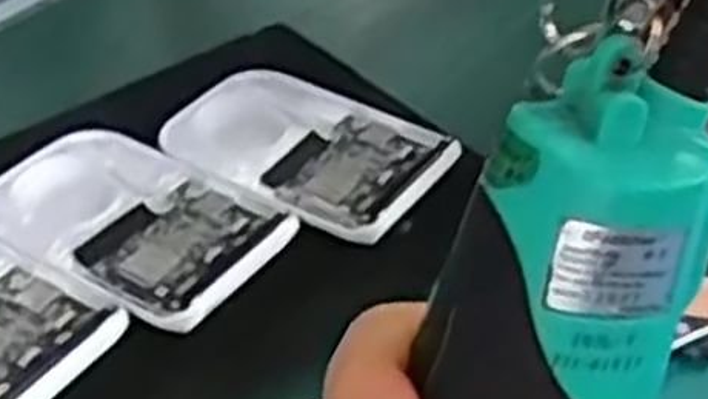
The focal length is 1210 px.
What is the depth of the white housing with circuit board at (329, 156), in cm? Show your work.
Endpoints: (186, 104), (420, 198)
Actual size: about 14.1 cm
Size in pixels = sqrt((420 - 186)^2 + (198 - 104)^2) = 252 px
Depth = focal length * actual size / size in pixels = 1210 * 14.1 / 252 = 67.7 cm
